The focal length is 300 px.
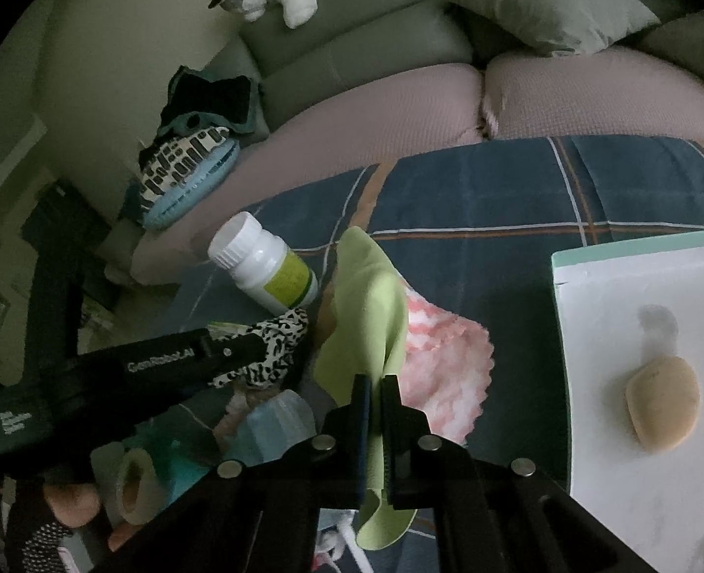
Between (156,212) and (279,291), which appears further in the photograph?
(156,212)

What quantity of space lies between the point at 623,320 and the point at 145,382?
0.247 m

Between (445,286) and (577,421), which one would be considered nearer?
(577,421)

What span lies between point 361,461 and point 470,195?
251mm

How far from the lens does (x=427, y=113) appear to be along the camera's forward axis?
450 millimetres

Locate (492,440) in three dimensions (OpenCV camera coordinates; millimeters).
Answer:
(76, 84, 137)

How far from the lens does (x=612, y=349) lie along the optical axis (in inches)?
4.85

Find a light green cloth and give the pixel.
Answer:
[366, 301]

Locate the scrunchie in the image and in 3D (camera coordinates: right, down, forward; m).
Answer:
(280, 340), at (-0.051, 0.038, 0.209)

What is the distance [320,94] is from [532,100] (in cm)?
73.6

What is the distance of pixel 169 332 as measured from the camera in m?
0.401

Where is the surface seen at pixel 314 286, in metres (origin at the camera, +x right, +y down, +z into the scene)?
(-0.035, 0.000, 0.288)

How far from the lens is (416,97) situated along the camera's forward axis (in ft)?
1.698

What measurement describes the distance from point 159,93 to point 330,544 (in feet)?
6.737

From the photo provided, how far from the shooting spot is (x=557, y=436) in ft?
0.388

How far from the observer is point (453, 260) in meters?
0.223

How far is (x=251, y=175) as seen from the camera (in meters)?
0.698

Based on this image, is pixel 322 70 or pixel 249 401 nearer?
pixel 249 401

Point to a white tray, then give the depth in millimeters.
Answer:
(611,301), 137 millimeters

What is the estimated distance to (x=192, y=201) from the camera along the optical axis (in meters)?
0.870
